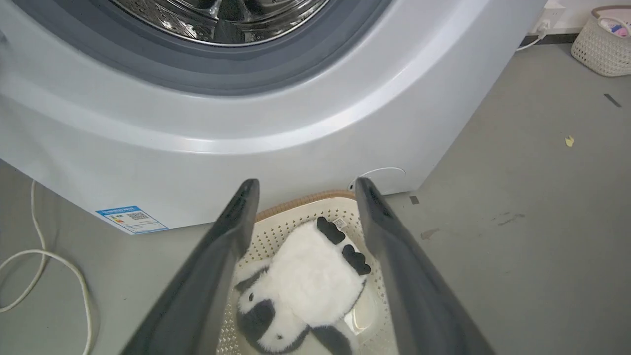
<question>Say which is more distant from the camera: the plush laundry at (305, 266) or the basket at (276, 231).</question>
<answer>The basket is further away.</answer>
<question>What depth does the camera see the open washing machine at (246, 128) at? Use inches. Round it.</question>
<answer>The open washing machine at (246, 128) sits about 12 inches away.</answer>
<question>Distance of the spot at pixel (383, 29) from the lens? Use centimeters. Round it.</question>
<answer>Estimated at 24 centimeters.</answer>
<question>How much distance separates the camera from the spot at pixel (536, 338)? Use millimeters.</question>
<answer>It's roughly 383 millimeters from the lens.</answer>
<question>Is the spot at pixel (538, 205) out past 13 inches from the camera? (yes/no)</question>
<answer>Yes.</answer>
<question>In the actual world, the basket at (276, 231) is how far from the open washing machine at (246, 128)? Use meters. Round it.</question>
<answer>Roughly 0.18 meters.</answer>
